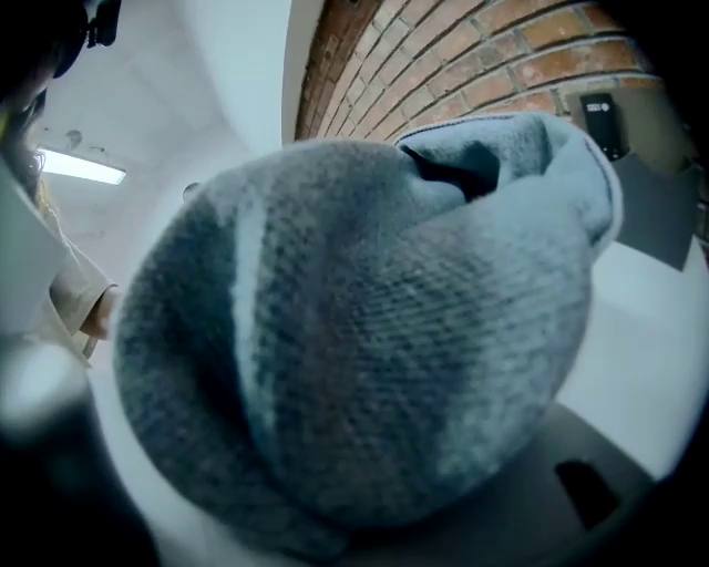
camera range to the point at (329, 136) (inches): 27.0
